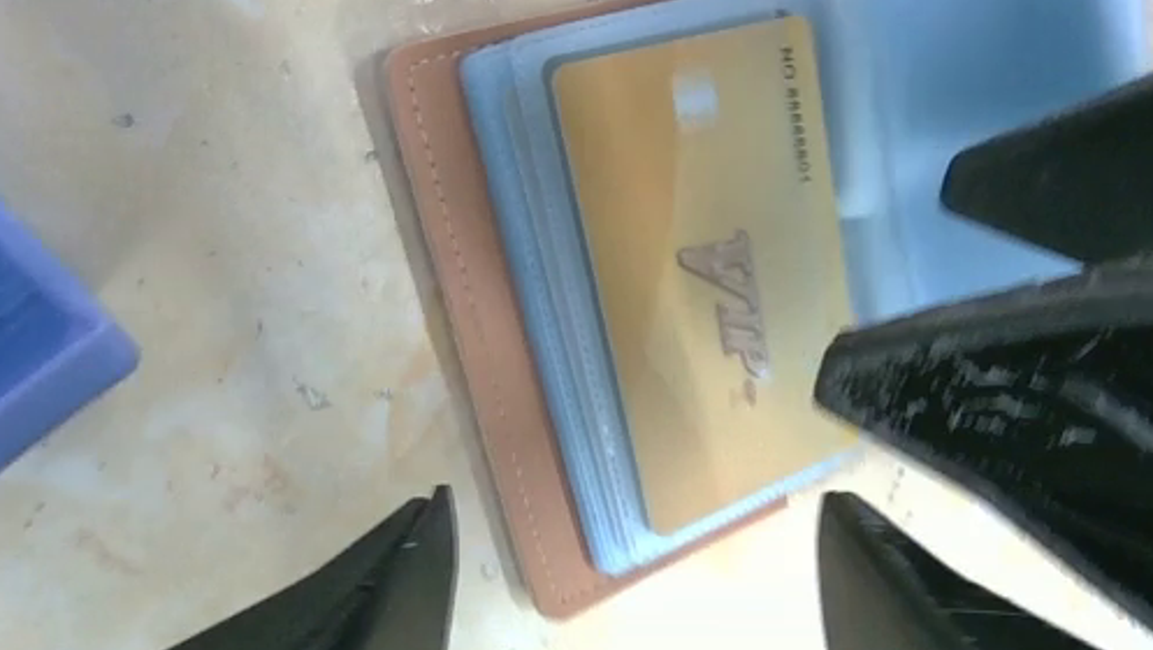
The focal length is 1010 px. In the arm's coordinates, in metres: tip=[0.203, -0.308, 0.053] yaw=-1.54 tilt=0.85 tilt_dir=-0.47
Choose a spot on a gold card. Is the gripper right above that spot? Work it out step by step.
Gold card: at (694, 142)
Where the gripper would land: (533, 468)
Gap right in the image ≈ 0.027 m
Gap up in the image ≈ 0.058 m
Image right, in the arm's axes = (cos(yaw), sin(yaw)) = (cos(-1.54), sin(-1.54)) = (0.031, -1.000)
Image up, in the arm's axes = (-sin(yaw), cos(yaw)) = (1.000, 0.031)
Move = gap right × image right + gap up × image up = 0.027 × (0.031, -1.000) + 0.058 × (1.000, 0.031) = (0.059, -0.025) m
Target = tip + move = (0.203, -0.308) + (0.059, -0.025) = (0.262, -0.333) m
Length of the move = √(0.059² + (-0.025)²) = 0.064 m
Lined up (within 0.02 m)? 0.064 ≥ 0.02, so no
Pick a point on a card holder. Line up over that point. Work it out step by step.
Card holder: at (975, 26)
Where the gripper would land: (533, 468)
Gap right in the image ≈ 0.085 m
Gap up in the image ≈ 0.082 m
Image right, in the arm's axes = (cos(yaw), sin(yaw)) = (cos(-1.54), sin(-1.54)) = (0.031, -1.000)
Image up, in the arm's axes = (-sin(yaw), cos(yaw)) = (1.000, 0.031)
Move = gap right × image right + gap up × image up = 0.085 × (0.031, -1.000) + 0.082 × (1.000, 0.031) = (0.085, -0.082) m
Target = tip + move = (0.203, -0.308) + (0.085, -0.082) = (0.288, -0.390) m
Length of the move = √(0.085² + (-0.082)²) = 0.118 m
Lined up before the move (within 0.02 m)? 0.118 ≥ 0.02, so no
